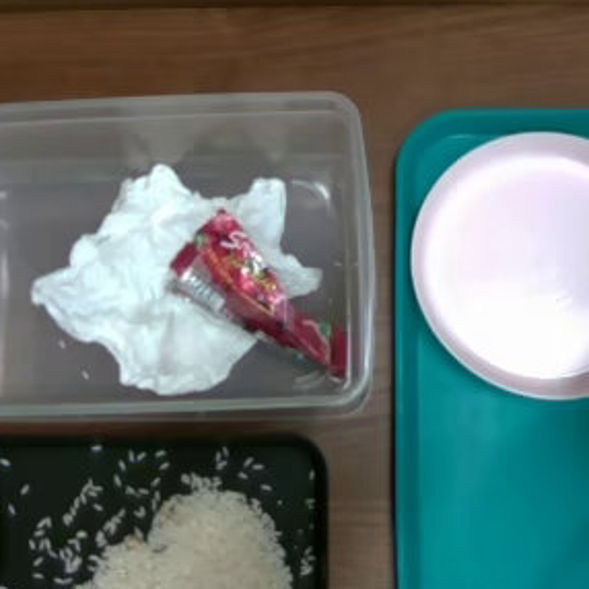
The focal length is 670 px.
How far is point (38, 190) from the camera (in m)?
0.501
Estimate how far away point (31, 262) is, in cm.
49.0
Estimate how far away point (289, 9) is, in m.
0.533
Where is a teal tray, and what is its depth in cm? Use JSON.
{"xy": [528, 476], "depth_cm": 44.4}
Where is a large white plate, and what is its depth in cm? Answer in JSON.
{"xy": [546, 235], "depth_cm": 47.7}
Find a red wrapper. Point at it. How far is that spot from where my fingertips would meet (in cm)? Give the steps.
Where the fingertips would meet: pixel (321, 512), depth ≈ 9.5 cm
Red wrapper: pixel (227, 281), depth ≈ 42.7 cm
Ahead = object depth − fingertip depth = 42.7 − 9.5 = 33.2 cm
Right of the fingertips ≈ -6.3 cm
Down from the fingertips ≈ -3.0 cm
Straight-line distance = √(ahead² + right² + down²) = √(33.2² + (-6.3)² + (-3.0)²) = 33.9 cm
